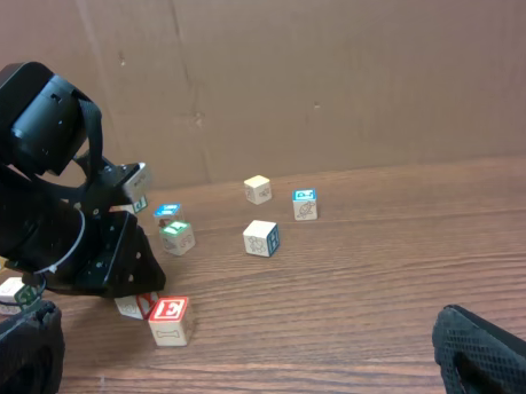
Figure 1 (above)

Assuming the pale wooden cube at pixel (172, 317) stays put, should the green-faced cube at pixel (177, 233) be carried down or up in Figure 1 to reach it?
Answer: down
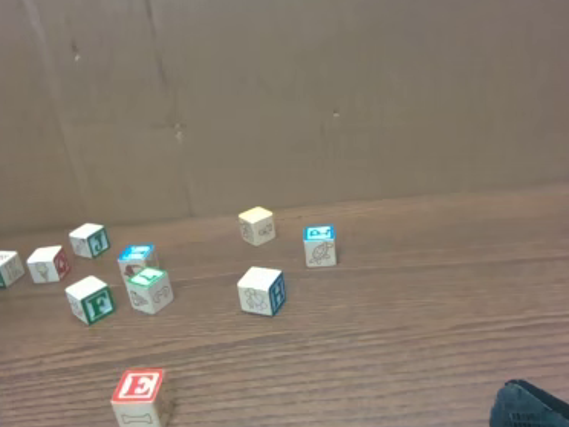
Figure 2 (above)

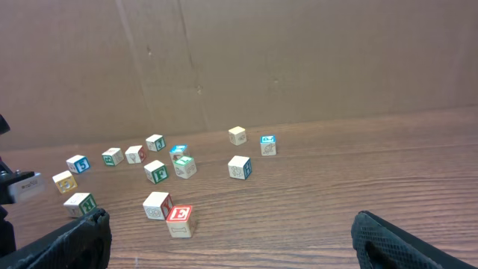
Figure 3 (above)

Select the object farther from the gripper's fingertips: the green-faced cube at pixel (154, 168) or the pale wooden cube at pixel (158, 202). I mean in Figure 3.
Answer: the green-faced cube
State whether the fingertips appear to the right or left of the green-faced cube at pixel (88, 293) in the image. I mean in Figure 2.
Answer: right
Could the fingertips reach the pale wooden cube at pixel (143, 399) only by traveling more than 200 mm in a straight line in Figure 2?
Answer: yes
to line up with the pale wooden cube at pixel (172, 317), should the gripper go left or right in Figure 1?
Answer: left
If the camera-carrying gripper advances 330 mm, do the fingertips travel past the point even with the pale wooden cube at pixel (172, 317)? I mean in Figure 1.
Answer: yes
